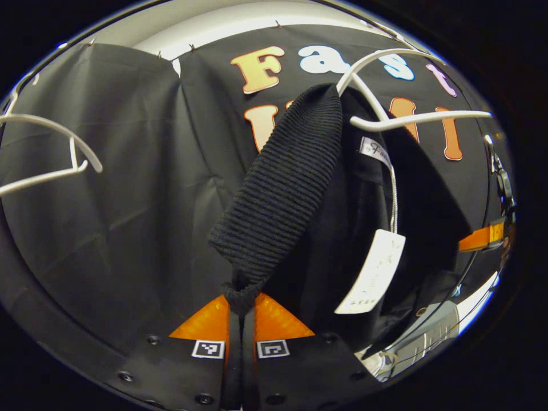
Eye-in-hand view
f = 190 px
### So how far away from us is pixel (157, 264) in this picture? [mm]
About 529 mm.

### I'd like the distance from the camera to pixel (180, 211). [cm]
Depth: 69.4 cm.

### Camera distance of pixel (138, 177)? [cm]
It's about 50.7 cm away.

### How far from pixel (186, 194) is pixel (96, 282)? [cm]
It's about 56.1 cm.

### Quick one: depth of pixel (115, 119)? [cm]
It's 39.3 cm away.

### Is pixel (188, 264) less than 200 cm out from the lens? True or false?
True.

